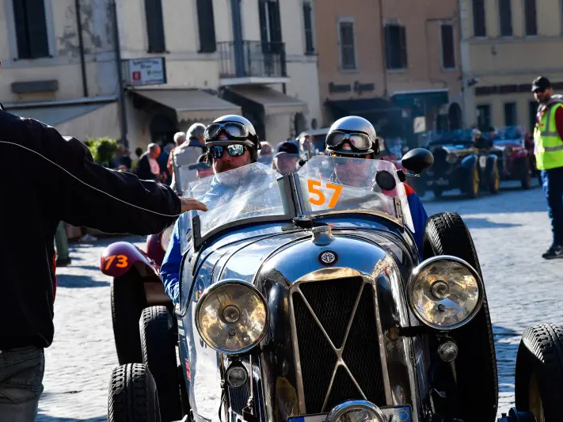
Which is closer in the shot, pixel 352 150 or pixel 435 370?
pixel 435 370

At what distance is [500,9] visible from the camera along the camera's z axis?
158 feet

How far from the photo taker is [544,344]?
4.88m

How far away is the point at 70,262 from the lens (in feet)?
54.0

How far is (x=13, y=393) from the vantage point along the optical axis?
334 centimetres

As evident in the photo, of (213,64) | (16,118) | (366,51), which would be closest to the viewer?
(16,118)

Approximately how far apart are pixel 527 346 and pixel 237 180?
145cm

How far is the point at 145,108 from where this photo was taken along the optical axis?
32.2m

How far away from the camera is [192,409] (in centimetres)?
541

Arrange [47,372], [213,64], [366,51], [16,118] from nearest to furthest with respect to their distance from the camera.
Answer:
[16,118], [47,372], [213,64], [366,51]

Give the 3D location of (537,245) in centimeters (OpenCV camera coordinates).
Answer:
(292, 40, 1438)

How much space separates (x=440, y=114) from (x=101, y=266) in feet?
130

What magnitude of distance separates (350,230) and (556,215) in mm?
7976

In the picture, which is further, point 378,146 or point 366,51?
point 366,51

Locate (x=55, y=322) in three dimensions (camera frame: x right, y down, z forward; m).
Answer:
(-1.96, 0.97, 10.90)

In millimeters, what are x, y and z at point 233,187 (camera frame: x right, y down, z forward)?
(-209, -105, 5537)

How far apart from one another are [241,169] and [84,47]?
27.2 meters

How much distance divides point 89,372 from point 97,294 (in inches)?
183

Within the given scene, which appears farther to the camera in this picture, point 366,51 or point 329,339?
point 366,51

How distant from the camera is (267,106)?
36.3 metres

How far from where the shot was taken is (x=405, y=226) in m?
5.53

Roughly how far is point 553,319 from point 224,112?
24.1 m

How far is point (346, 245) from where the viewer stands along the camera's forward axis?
461cm
